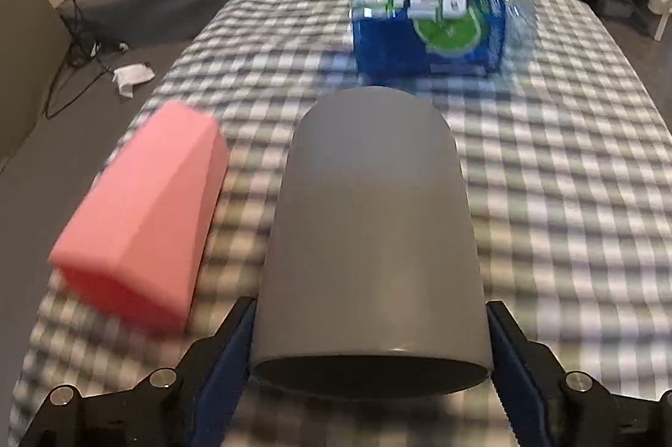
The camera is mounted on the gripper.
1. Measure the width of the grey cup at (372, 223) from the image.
2.4 inches
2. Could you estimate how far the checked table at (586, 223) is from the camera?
6.7 inches
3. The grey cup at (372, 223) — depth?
3.8 inches
